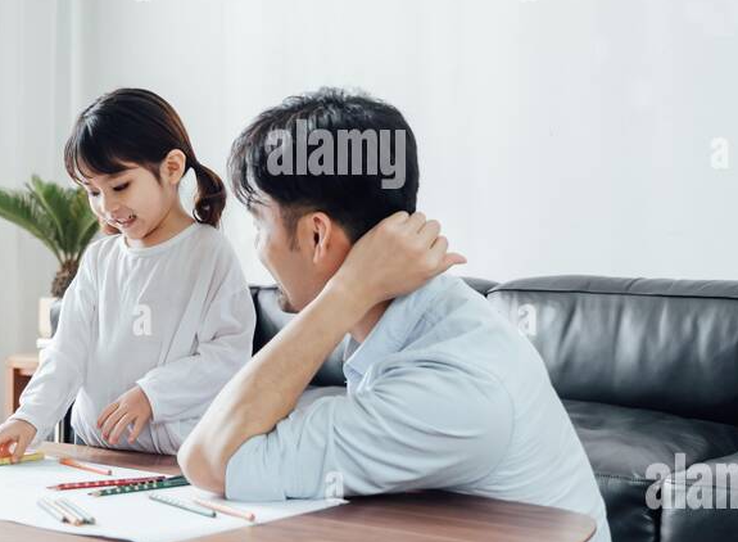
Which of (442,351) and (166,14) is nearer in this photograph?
(442,351)

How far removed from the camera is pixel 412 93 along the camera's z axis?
3.84m

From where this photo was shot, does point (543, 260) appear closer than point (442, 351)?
No

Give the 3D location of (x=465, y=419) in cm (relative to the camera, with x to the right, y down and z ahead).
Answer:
(9, 15, 124)

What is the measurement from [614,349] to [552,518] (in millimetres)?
1843

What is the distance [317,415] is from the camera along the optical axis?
1344 mm

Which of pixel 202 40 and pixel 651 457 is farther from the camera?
pixel 202 40

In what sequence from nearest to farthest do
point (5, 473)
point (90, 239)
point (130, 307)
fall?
1. point (5, 473)
2. point (130, 307)
3. point (90, 239)

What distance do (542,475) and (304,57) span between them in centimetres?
295

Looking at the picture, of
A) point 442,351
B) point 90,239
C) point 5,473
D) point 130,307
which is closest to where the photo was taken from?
point 442,351

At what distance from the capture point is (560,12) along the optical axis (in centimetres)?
351

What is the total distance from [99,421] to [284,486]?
2.12 feet

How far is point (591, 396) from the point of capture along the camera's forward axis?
3067 millimetres

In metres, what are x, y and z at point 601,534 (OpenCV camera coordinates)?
(0.25, 0.28, 1.35)

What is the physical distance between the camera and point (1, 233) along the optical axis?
4392 millimetres

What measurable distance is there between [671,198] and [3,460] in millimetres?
2158

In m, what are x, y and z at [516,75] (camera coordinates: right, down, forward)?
(0.43, -0.57, 3.61)

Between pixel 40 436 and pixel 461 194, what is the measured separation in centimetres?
198

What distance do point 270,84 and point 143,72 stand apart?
65 cm

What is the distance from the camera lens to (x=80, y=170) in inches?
82.2

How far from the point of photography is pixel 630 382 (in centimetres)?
301

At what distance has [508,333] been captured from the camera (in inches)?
51.7

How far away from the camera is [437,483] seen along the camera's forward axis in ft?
4.32
